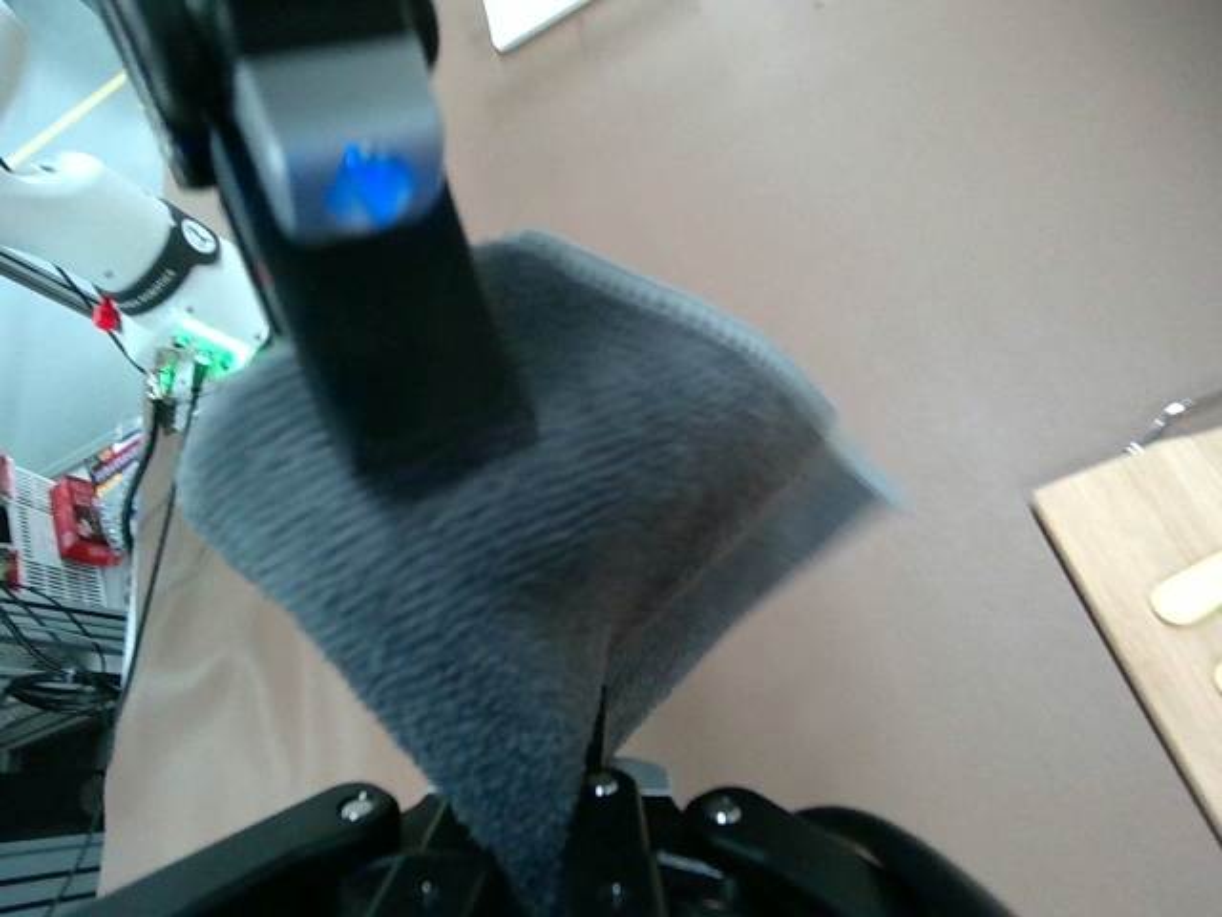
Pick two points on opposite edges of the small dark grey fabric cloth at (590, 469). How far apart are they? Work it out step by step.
Real size: about 8.9 cm
Opposite edges: (350, 680), (750, 331)
Size in pixels = sqrt((750 - 350)^2 + (680 - 331)^2) = 531 px
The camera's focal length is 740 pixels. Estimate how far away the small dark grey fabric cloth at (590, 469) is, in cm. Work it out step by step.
Depth = focal length * real size / size in pixels = 740 * 8.9 / 531 = 12.4 cm
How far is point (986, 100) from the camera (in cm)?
57.2
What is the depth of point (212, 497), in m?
0.111
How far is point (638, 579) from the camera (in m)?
0.127
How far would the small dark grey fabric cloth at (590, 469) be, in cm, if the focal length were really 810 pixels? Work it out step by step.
Depth = focal length * real size / size in pixels = 810 * 8.9 / 531 = 13.6 cm
